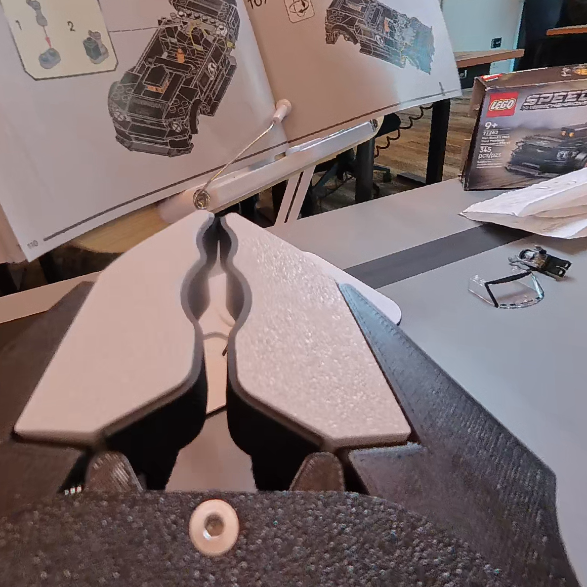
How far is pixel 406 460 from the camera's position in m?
0.068

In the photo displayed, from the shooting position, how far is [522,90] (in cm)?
53.3

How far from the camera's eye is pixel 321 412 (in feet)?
0.235

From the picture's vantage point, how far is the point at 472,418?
0.076m

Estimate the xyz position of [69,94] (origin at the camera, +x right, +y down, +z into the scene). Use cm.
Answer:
(-9.3, -8.3, 14.6)

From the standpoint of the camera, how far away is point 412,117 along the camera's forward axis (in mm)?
4023

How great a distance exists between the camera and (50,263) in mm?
1697

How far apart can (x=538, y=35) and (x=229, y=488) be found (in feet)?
13.076

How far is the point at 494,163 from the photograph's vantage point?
598mm

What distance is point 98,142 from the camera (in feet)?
0.522

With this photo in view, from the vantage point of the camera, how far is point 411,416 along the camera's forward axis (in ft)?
0.243

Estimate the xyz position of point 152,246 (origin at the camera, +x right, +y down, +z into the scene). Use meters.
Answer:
(-0.038, -0.013, 0.101)

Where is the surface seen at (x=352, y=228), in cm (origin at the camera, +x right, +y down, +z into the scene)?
(6.8, -8.8, 54.1)
